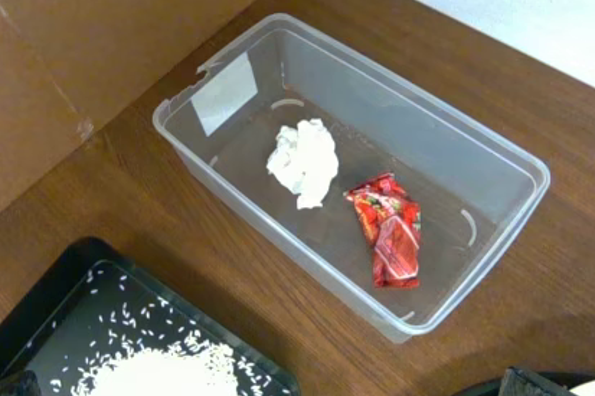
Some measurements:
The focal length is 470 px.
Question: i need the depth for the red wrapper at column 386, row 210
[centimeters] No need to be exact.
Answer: 45 cm

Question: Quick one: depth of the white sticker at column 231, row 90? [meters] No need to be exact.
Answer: 0.50 m

